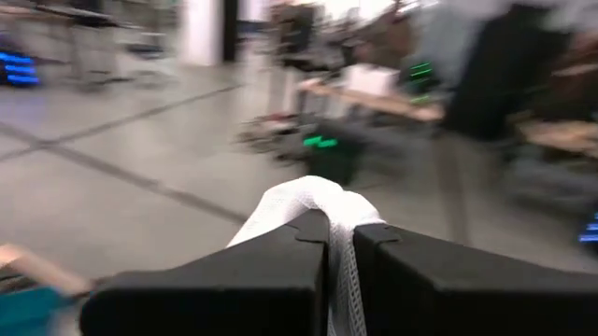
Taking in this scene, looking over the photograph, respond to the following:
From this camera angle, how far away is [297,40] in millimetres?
3600

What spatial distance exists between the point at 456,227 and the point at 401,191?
0.614 metres

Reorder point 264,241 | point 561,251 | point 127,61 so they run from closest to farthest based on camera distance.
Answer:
1. point 264,241
2. point 561,251
3. point 127,61

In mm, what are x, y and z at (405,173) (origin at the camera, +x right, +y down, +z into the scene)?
(1207, 40, 3468)

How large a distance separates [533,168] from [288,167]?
89.96 inches

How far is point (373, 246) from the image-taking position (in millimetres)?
73

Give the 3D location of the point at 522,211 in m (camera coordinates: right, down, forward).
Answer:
(2.293, 0.429, 3.092)

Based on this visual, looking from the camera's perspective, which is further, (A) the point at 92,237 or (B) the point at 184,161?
(B) the point at 184,161

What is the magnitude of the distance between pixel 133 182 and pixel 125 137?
0.982 m

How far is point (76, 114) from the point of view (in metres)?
3.703

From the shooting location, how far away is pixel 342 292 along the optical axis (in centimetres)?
8.5

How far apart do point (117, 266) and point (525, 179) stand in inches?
136.92

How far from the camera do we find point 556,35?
3.510m

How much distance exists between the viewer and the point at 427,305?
0.049m

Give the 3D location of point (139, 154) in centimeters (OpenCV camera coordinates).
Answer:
(-161.5, -15.4, 306.3)

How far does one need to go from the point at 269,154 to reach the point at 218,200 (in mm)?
1083

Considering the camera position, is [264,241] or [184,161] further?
[184,161]

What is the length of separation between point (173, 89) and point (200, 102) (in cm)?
81.3

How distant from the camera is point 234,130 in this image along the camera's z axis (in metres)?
3.943

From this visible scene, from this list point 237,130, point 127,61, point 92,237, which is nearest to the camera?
point 92,237

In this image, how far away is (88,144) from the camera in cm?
309.0

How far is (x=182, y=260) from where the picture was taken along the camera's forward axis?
191.3 centimetres

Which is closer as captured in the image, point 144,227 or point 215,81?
point 144,227
